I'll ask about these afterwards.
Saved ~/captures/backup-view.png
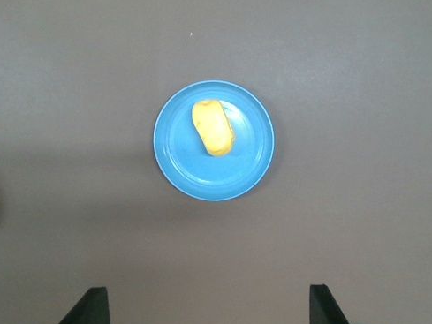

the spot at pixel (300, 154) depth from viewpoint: 22.7 inches
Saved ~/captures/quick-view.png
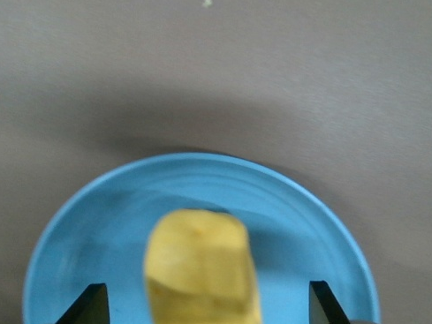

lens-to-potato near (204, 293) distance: 6.2 inches
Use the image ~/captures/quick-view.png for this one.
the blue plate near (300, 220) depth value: 7.3 inches
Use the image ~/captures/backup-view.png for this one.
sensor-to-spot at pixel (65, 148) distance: 23.6 inches
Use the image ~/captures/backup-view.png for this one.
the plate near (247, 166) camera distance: 22.7 inches
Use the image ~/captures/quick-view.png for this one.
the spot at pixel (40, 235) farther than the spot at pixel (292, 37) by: 1.2 inches
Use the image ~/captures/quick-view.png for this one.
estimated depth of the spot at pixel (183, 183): 7.5 inches
